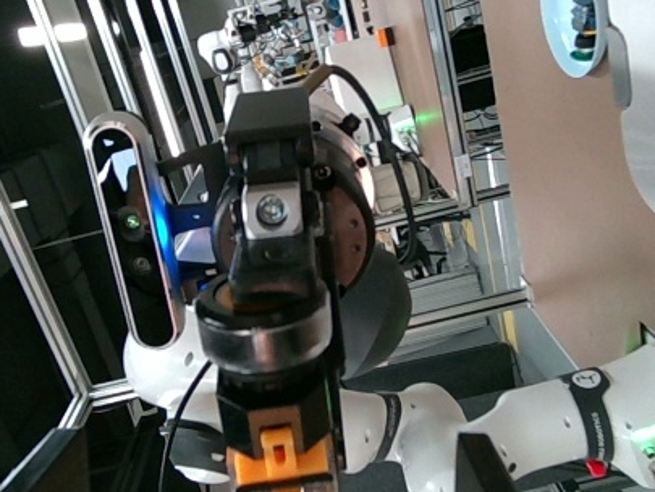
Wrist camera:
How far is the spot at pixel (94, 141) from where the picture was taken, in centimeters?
28.2 centimeters, roughly.
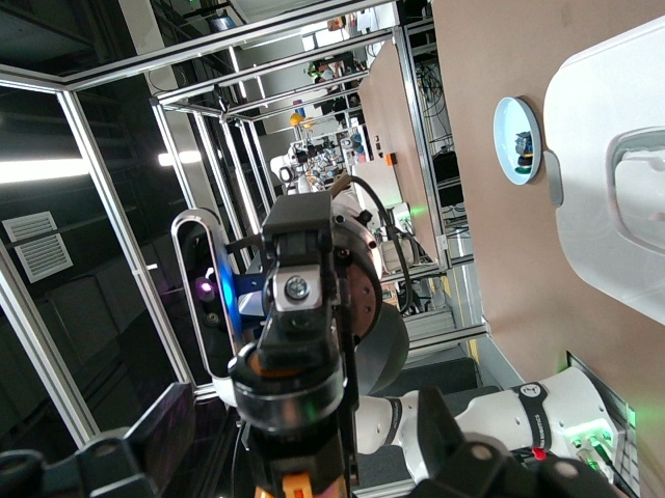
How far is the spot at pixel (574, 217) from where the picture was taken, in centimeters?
42.1 centimeters, roughly.
